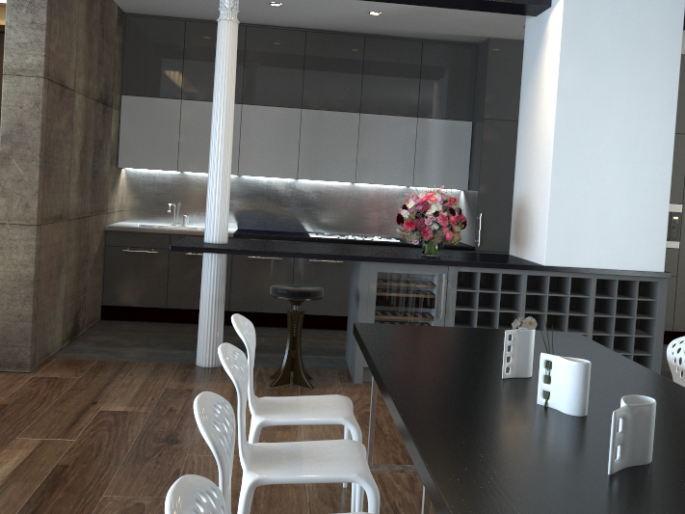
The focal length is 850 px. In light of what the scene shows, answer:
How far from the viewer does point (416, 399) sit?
286cm

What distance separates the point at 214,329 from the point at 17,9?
2627 mm

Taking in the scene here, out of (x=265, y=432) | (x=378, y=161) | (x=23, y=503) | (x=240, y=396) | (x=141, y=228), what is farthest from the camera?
(x=378, y=161)

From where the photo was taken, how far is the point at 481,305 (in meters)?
6.55

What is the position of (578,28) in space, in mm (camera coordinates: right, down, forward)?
(1729, -1672, 6123)

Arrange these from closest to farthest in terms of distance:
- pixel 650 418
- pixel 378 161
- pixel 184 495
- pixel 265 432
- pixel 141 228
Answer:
pixel 184 495 < pixel 650 418 < pixel 265 432 < pixel 141 228 < pixel 378 161

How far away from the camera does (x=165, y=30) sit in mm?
8518

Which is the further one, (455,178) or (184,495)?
(455,178)

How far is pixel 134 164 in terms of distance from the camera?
8.61 metres

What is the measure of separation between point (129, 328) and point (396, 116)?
336cm

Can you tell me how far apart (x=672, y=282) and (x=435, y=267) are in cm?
366

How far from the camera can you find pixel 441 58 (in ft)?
28.7

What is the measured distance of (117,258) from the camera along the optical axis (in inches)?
326

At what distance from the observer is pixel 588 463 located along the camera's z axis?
7.45 ft

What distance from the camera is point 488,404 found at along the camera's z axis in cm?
285

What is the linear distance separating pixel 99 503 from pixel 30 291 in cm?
262

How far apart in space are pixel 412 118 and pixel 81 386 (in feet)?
14.7

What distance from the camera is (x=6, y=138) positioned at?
591 centimetres

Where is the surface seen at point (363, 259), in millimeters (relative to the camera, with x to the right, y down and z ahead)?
(154, 20, 6154)

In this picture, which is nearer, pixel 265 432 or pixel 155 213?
pixel 265 432

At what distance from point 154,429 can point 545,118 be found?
3.61 meters

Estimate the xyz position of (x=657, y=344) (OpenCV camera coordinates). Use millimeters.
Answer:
(2398, 669, 6417)
